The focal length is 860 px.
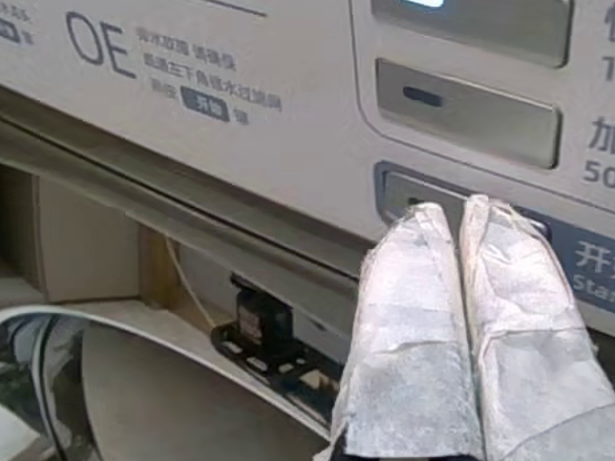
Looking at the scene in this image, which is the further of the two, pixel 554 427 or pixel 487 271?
pixel 487 271

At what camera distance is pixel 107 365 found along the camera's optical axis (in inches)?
18.12

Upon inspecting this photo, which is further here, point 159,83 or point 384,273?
point 159,83

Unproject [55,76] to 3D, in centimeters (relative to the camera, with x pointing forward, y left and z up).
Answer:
(18.3, 5.1, 3.2)

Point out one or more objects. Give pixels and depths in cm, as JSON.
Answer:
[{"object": "start button", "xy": [410, 195], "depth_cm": 13.6}]

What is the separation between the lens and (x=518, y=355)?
0.299 ft

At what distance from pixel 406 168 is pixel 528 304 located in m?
0.041

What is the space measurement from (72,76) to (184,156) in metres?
0.029

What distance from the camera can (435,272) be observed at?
0.107 metres

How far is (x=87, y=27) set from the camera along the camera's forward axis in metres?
0.164

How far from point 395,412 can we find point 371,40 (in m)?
0.057

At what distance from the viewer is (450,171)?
0.128 m

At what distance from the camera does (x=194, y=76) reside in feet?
0.501

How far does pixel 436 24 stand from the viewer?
114 millimetres

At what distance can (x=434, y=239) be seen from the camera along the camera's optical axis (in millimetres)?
119

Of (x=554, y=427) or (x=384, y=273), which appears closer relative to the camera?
(x=554, y=427)

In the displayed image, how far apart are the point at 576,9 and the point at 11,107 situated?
14.7 centimetres

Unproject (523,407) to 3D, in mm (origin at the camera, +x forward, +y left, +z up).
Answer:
(85, -22, -18)
